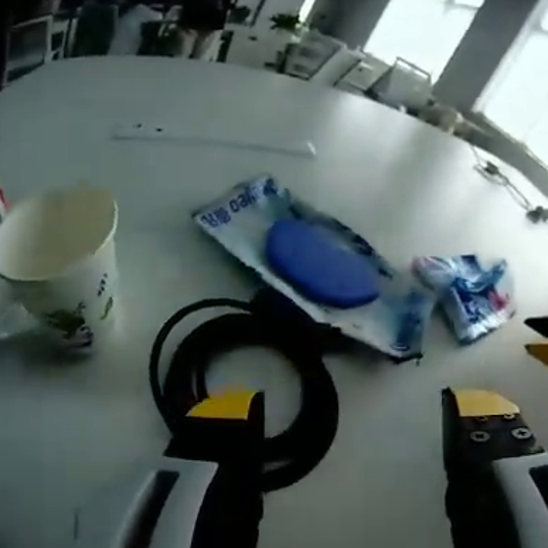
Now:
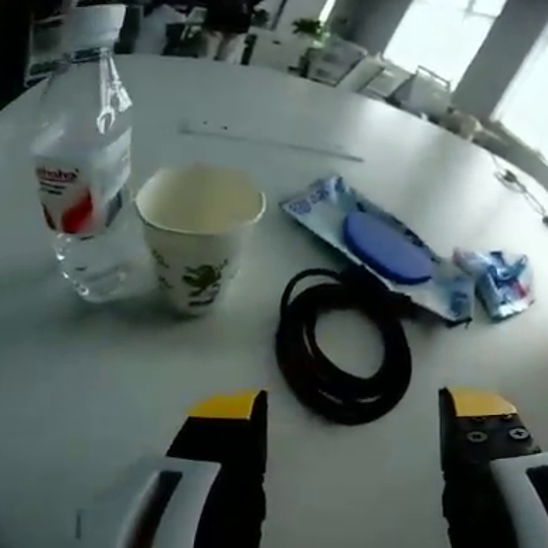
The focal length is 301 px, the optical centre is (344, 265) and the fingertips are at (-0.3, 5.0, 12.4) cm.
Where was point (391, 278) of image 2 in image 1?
[319, 302]
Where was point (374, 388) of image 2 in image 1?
[284, 450]
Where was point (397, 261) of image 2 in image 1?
[328, 280]
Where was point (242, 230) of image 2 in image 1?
[91, 266]
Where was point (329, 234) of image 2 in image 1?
[245, 250]
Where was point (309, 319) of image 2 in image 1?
[200, 362]
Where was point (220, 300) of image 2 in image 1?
[103, 340]
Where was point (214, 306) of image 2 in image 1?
[98, 346]
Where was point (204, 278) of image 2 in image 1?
[66, 322]
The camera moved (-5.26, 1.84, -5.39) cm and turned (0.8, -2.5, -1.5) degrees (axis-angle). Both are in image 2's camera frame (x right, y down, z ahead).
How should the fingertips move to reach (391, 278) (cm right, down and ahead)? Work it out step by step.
Match in image 1: (319, 302)
Lens distortion: small
With the camera's turn undone = (319, 302) rotated by (-0.8, 2.5, 1.5) degrees = (331, 306)
Shift in x = 331 - 391 = -60 px
Pixels from centre = 331 - 344 = -13 px
Depth = (focal length · move right - pixels from centre · move ahead) / shift = (301 · (-5.26) - (-13) · (-5.39)) / (-60) = (-1583.26 - 70.07) / (-60) = -1653.33 / (-60) = 27.6 cm
Right of the camera = (x - centre x) · depth / focal length = (391 - 344) · 27.6 / 301 = 4.3 cm
Down from the camera = (y - centre y) · depth / focal length = (278 - 265) · 27.6 / 301 = 1.2 cm
From the fingertips = (right, down, depth) - fingertips = (4.3, 1.2, 27.6) - (-0.3, 5.0, 12.4) = (4.6, -3.8, 15.2) cm
Would closing now pinch that exact spot? no
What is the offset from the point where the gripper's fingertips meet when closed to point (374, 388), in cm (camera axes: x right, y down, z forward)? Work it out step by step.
Match in image 1: (284, 450)
Lens distortion: too large to triangulate
Depth ≈ 19.4 cm
Right of the camera ≈ 2.0 cm
Down from the camera ≈ 8.5 cm
From the fingertips = (right, down, depth) - fingertips = (2.0, 8.5, 19.4) - (-0.3, 5.0, 12.4) = (2.3, 3.5, 7.0) cm
Would closing now pinch that exact spot? no
